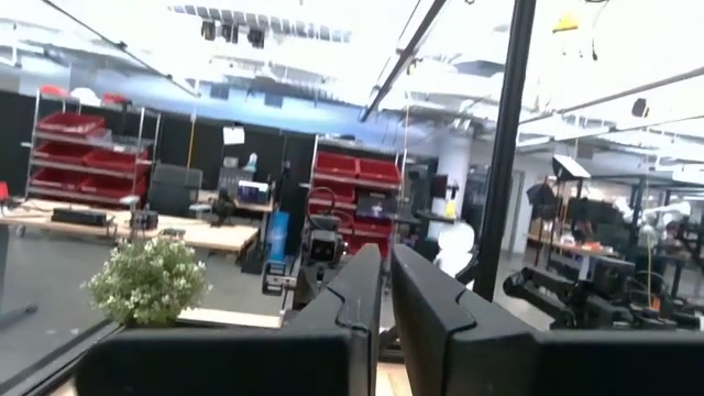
The camera is separated from the table at (x=209, y=234) by 2.19 m.
The camera is separated from the spot at pixel (x=619, y=270) by 0.70 m.
The camera is separated from the spot at pixel (x=502, y=205) by 0.75 m.
The camera is separated from the spot at pixel (x=58, y=165) by 4.34 m.
The camera is separated from the spot at pixel (x=345, y=116) by 5.08 m.
